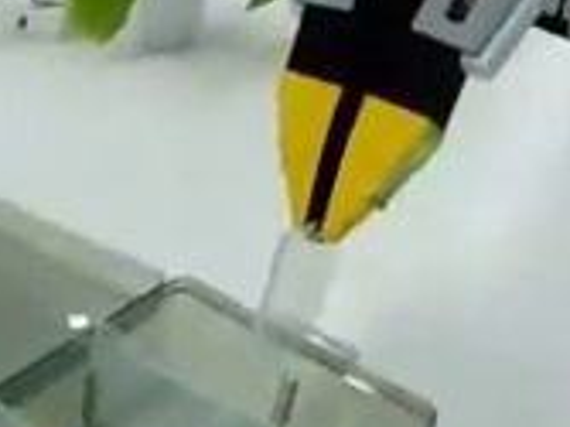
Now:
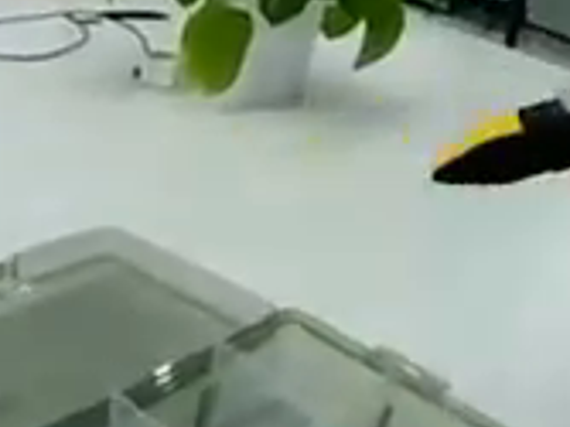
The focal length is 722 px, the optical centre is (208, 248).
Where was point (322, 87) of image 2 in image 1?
[214, 29]
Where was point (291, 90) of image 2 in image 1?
[183, 34]
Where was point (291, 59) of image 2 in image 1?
[183, 2]
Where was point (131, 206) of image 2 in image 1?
[13, 168]
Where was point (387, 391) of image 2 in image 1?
[290, 364]
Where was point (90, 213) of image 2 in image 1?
out of view
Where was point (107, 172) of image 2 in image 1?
out of view
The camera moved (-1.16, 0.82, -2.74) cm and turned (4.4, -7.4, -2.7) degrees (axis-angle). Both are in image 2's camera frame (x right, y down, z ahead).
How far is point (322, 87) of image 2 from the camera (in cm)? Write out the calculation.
In image 1: (214, 29)
Lens distortion: too large to triangulate
Depth by eye ≈ 88.4 cm
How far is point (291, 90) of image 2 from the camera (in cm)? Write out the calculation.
In image 1: (183, 34)
Lens distortion: too large to triangulate
Depth by eye ≈ 77.2 cm
